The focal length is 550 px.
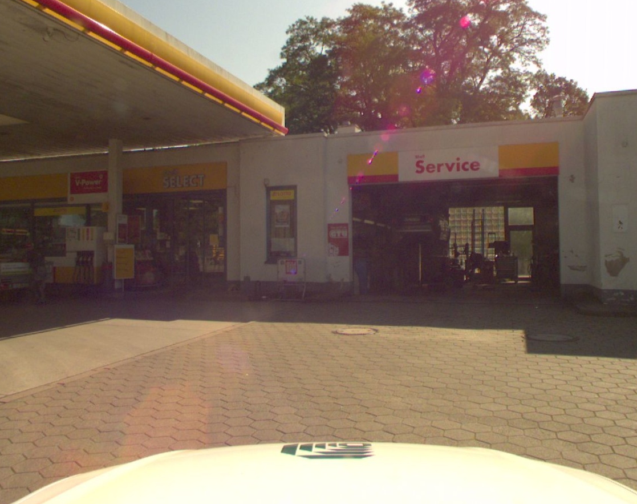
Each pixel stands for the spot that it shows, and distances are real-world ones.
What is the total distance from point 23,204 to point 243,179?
876cm

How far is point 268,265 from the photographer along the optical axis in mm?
15947

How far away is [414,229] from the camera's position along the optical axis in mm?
17326

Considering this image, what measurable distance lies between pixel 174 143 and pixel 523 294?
37.1 ft

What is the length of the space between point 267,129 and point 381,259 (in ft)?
17.7

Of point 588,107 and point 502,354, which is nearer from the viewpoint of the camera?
point 502,354

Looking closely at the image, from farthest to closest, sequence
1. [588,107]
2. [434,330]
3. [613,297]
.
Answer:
[588,107]
[613,297]
[434,330]

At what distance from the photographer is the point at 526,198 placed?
21.7m

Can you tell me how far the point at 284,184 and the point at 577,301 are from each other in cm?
817

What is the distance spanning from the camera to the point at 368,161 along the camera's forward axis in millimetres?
15267

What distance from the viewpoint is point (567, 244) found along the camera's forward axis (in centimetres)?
1374

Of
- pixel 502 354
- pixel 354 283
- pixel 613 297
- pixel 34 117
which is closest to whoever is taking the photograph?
pixel 502 354

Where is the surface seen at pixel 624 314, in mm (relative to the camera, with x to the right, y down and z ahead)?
(5636, 1116, 10259)

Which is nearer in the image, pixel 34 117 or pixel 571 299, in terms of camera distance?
pixel 571 299

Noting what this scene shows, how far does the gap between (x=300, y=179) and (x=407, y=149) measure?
122 inches

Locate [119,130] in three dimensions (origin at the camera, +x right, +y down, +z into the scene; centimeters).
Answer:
(-558, -335, 1535)

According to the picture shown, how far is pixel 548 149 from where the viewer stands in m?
13.8

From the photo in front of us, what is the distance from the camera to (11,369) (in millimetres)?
6867

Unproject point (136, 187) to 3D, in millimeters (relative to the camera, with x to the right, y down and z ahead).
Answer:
(-5850, -2055, 17687)

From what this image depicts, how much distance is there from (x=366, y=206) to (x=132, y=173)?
7.61 metres

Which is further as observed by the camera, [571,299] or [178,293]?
[178,293]

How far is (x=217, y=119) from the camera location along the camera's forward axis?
14.0 m

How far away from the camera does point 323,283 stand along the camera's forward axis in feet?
50.7
